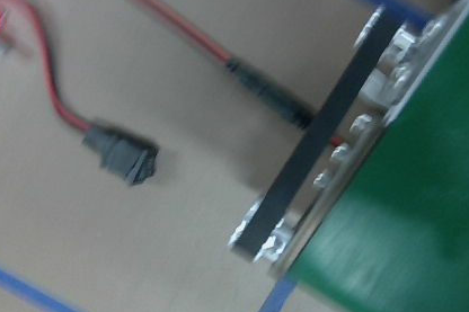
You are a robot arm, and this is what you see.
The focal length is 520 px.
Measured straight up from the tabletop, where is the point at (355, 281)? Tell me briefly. It's 2.8 inches up.
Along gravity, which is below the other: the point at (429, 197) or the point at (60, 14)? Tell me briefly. The point at (60, 14) is lower.
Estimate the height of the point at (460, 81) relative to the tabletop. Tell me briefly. Its height is 2.8 inches.
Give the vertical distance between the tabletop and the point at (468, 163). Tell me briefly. Its height is 2.8 inches.
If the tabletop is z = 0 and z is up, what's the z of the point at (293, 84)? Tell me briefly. Its height is 0.0 inches.
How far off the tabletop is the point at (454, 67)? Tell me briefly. It's 2.8 inches up.
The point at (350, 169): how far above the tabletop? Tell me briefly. It's 2.8 inches up.
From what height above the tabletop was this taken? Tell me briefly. The camera is at 10.8 inches.
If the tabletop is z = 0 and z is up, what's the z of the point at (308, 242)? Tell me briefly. It's 2.8 inches up.
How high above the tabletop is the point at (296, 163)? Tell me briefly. Its height is 2.4 inches.
